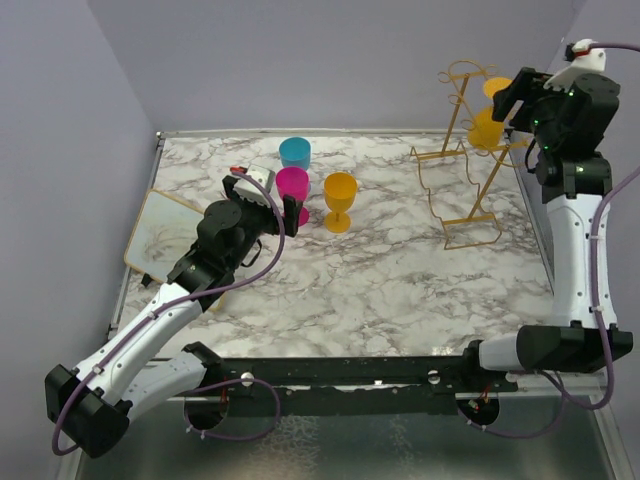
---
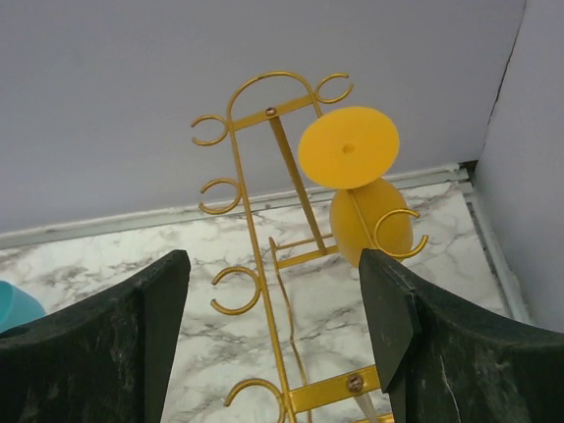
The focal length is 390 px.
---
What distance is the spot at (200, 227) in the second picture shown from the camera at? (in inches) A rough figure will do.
approximately 28in
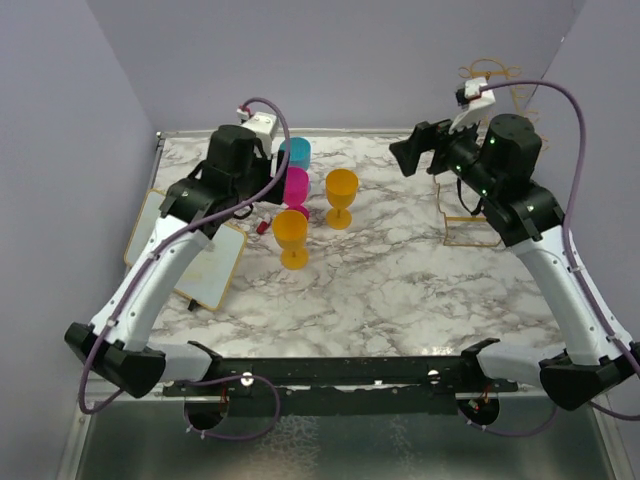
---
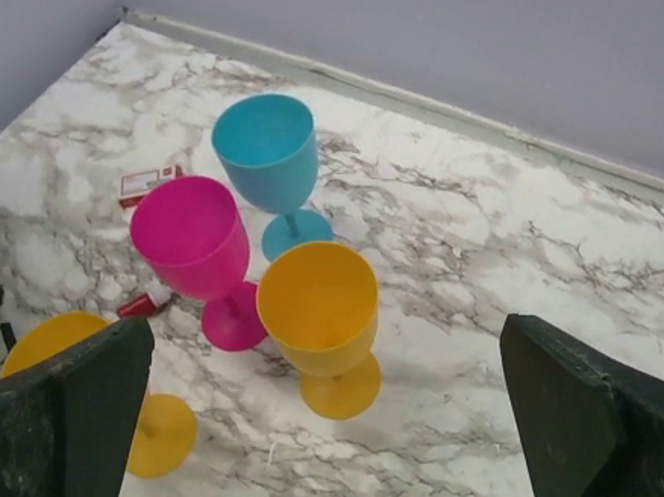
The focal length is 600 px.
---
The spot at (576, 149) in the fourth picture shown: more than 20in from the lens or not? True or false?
true
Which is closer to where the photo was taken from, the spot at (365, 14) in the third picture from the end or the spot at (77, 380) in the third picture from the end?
the spot at (77, 380) in the third picture from the end
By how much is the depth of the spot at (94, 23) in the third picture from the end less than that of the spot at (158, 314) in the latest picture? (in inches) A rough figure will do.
6in
